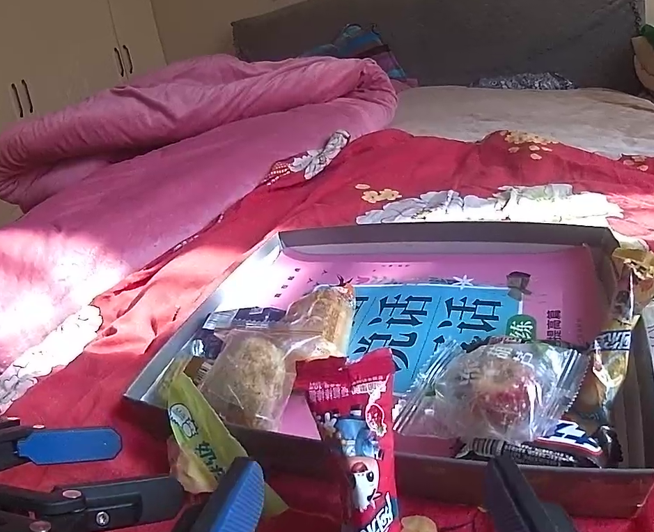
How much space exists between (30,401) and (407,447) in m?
0.356

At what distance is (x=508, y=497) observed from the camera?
8.2cm

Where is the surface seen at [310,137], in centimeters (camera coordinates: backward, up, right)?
(-77.4, 24.0, -3.5)

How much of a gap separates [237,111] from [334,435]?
832 mm

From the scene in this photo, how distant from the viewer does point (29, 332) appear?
0.402 metres

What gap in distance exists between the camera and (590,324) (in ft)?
0.763

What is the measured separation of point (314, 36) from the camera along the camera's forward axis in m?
2.109

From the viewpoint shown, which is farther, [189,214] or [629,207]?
[189,214]

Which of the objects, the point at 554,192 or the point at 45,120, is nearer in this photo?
the point at 554,192

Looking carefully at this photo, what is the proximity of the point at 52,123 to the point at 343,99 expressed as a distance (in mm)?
658

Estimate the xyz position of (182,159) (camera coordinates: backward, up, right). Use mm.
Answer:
(-685, 188, -245)

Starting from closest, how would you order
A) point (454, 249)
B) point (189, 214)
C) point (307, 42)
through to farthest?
point (454, 249), point (189, 214), point (307, 42)

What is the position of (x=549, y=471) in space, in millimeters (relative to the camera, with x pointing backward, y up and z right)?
(-133, -76, 85)

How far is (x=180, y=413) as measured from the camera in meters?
0.193

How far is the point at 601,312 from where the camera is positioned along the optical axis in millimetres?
237

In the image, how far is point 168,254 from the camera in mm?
523

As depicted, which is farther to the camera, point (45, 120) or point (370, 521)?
point (45, 120)

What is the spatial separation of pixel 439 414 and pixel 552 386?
0.051 m

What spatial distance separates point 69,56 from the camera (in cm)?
199.0

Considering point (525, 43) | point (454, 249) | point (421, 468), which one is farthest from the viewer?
point (525, 43)

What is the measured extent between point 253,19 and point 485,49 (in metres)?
1.327

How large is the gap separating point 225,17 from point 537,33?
1.842 metres

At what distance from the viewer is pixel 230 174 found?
2.066 feet
